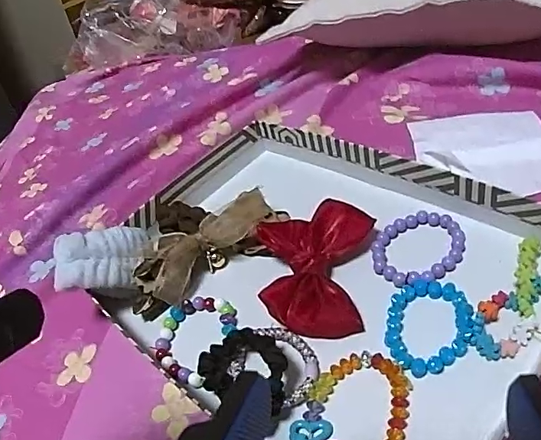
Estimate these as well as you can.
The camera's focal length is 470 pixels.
### Is distance camera to the spot at [220, 304] smaller than 200 mm? Yes or no?
No

### If you measured straight from the spot at [220, 304] to the spot at [158, 415] with a ruler, what would you get? (in mm)
89 mm

### How far is it from the spot at [478, 10] over to the spot at [399, 247]? (in mm)
313 mm

